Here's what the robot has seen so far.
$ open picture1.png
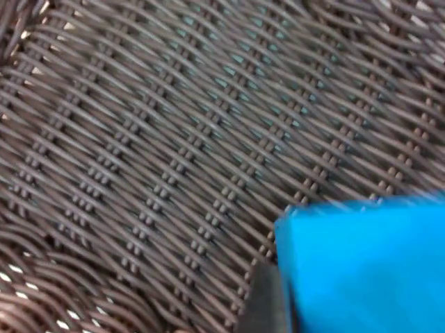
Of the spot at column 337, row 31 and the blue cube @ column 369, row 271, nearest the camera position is the blue cube @ column 369, row 271.
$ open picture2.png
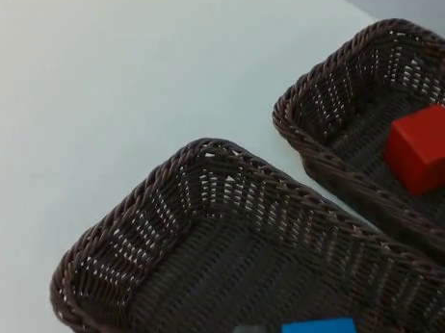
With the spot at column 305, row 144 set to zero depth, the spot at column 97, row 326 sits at -87 millimetres.
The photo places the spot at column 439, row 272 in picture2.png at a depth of 408 millimetres.
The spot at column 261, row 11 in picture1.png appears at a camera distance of 161 millimetres.
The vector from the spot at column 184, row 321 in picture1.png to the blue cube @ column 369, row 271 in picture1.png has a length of 76 millimetres.
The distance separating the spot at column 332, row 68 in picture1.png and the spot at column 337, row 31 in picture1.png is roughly 14 millimetres.
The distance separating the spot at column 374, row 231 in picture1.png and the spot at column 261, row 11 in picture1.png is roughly 103 millimetres.
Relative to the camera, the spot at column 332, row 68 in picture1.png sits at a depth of 154 millimetres.
